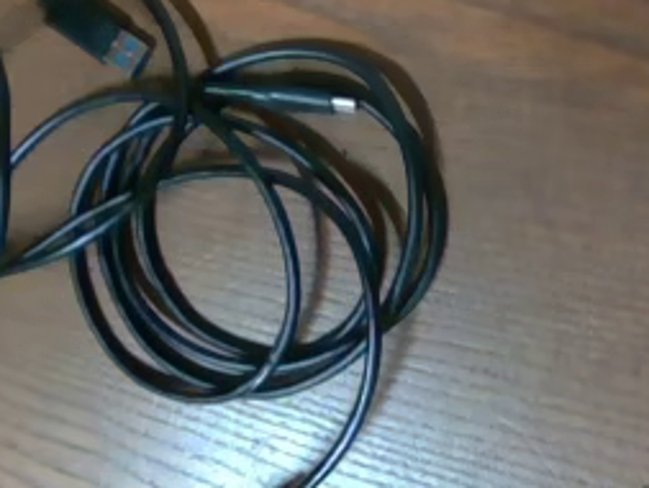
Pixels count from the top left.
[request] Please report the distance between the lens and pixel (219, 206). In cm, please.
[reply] 28.2
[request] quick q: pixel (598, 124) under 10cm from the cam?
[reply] No
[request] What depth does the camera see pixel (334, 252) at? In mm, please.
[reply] 273
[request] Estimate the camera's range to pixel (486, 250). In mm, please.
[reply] 262
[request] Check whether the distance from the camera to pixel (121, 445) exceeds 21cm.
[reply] Yes
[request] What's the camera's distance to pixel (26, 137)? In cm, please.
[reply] 29.6
